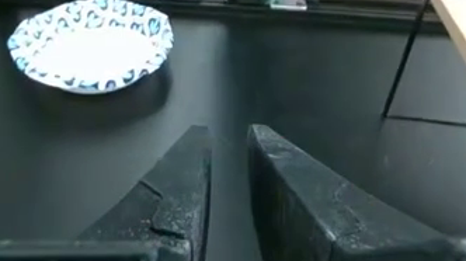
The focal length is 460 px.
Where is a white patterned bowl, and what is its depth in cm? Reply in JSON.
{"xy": [91, 45], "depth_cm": 56.2}
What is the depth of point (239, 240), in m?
0.347
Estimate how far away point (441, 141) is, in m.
0.437
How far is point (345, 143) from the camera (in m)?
0.433
